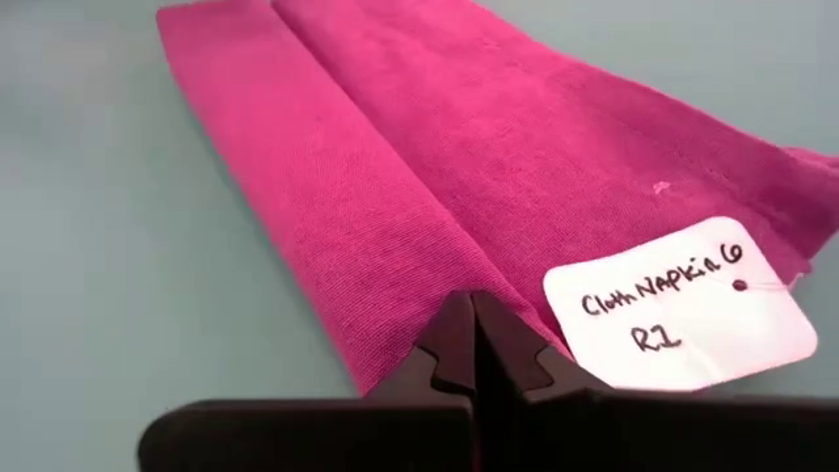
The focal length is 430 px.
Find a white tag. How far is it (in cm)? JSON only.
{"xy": [682, 304], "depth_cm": 11.1}
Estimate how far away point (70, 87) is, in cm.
18.6
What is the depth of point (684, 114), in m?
0.136
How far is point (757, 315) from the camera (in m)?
0.107
